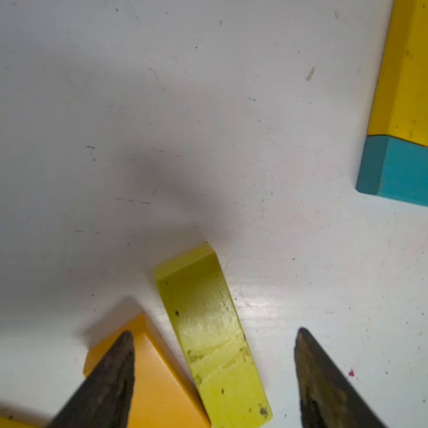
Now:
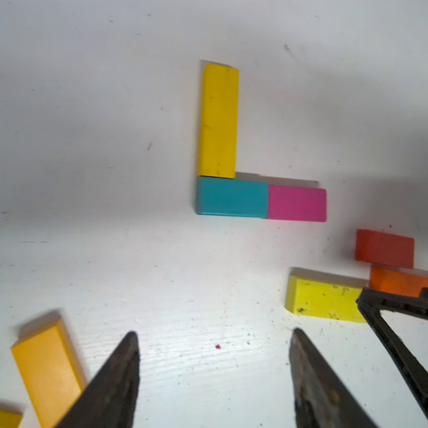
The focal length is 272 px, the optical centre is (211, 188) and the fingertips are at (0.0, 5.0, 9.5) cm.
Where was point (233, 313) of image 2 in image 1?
[376, 332]
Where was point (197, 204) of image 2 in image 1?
[363, 177]
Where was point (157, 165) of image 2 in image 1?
[316, 107]
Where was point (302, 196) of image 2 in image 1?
out of view
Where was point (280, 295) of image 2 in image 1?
out of view
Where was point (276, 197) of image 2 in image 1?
out of view
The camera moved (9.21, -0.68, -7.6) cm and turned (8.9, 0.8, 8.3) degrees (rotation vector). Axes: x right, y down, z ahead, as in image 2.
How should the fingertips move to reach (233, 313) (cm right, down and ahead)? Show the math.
In image 1: (376, 332)
Lens distortion: small
Without the rotation = (376, 332) rotated by (-8.9, -0.8, -8.3) degrees = (410, 361)
Parallax in x = 410 - 233 = 177 px
Pixels from centre = 410 - 211 = 199 px
Depth = (focal length * move right - pixels from centre * move ahead) / parallax = (272 * 9.21 - 199 * (-7.6)) / 177 = (2505.12 - (-1512.4)) / 177 = 4017.52 / 177 = 22.7 cm
Right of the camera ≈ 1.8 cm
Down from the camera ≈ 9.8 cm
From the fingertips = (right, down, depth) - fingertips = (1.8, 9.8, 22.7) - (0.0, 5.0, 9.5) = (1.8, 4.8, 13.2) cm
Between the fingers? no
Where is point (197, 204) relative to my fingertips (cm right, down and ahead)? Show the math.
In image 1: (363, 177)
Lens distortion: small
Without the rotation = (363, 177) rotated by (-8.9, -0.8, -8.3) degrees = (358, 198)
Parallax in x = 358 - 197 = 161 px
Pixels from centre = 358 - 211 = 147 px
Depth = (focal length * move right - pixels from centre * move ahead) / parallax = (272 * 9.21 - 147 * (-7.6)) / 161 = (2505.12 - (-1117.2)) / 161 = 3622.32 / 161 = 22.5 cm
Right of the camera = (x - centre x) * depth / focal length = (197 - 211) * 22.5 / 272 = -1.2 cm
Down from the camera = (y - centre y) * depth / focal length = (204 - 188) * 22.5 / 272 = 1.3 cm
From the fingertips = (right, down, depth) - fingertips = (-1.2, 1.3, 22.5) - (0.0, 5.0, 9.5) = (-1.2, -3.7, 13.0) cm
Between the fingers? no
